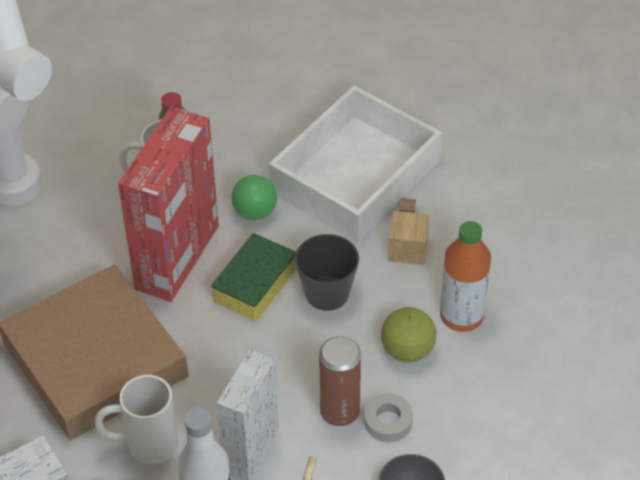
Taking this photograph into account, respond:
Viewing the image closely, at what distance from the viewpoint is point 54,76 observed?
245.6 centimetres

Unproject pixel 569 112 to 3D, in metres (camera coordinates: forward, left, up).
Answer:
(2.395, -0.387, 0.198)

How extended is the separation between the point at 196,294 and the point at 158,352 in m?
0.149

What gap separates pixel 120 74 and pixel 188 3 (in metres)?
0.196

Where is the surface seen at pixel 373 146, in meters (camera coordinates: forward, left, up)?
(2.347, -0.081, 0.142)

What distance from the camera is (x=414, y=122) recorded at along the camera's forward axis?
2.301 m

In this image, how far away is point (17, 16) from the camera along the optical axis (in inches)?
74.02

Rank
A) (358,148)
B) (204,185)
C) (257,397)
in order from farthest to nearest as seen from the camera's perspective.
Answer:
1. (358,148)
2. (204,185)
3. (257,397)

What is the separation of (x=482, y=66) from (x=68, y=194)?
2.255 feet

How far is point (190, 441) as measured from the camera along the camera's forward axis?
5.824 feet

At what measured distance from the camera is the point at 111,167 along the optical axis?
7.636 feet

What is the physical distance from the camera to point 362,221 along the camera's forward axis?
86.74 inches

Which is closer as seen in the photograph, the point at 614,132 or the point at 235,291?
the point at 235,291

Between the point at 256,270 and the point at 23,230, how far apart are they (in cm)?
36.2

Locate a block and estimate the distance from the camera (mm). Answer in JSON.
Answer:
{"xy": [408, 237], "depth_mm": 2167}

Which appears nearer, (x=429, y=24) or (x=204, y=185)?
(x=204, y=185)

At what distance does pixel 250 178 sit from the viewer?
2222mm

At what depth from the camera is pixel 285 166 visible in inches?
89.70
